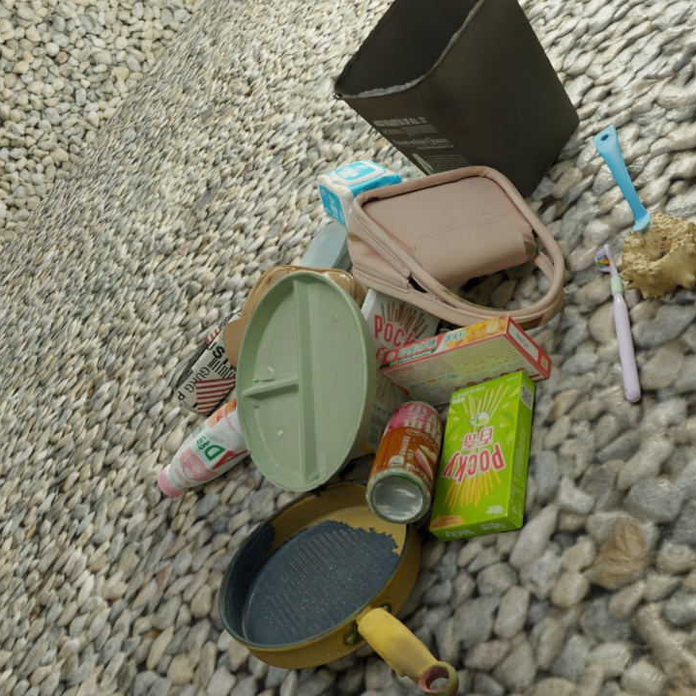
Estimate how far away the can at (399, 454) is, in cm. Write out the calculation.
Edge pixels: (414, 400), (393, 522)
True size ≈ 11.6 cm
Size in pixels = √((414 - 393)² + (522 - 400)²) = 124 px
Focal length ≈ 890 px
Depth = focal length × true size / size in pixels = 890 × 11.6 / 124 = 83.3 cm
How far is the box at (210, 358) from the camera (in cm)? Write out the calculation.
Edge pixels: (240, 312), (177, 398)
True size ≈ 15.0 cm
Size in pixels = √((240 - 177)² + (398 - 312)²) = 107 px
Depth = focal length × true size / size in pixels = 890 × 15.0 / 107 = 124.8 cm
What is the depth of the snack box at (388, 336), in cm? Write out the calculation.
Edge pixels: (428, 313), (388, 413)
True size ≈ 11.8 cm
Size in pixels = √((428 - 388)² + (413 - 313)²) = 108 px
Depth = focal length × true size / size in pixels = 890 × 11.8 / 108 = 97.2 cm
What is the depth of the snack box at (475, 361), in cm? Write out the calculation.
Edge pixels: (391, 382), (536, 344)
True size ≈ 14.9 cm
Size in pixels = √((536 - 391)² + (382 - 344)²) = 150 px
Depth = focal length × true size / size in pixels = 890 × 14.9 / 150 = 88.4 cm
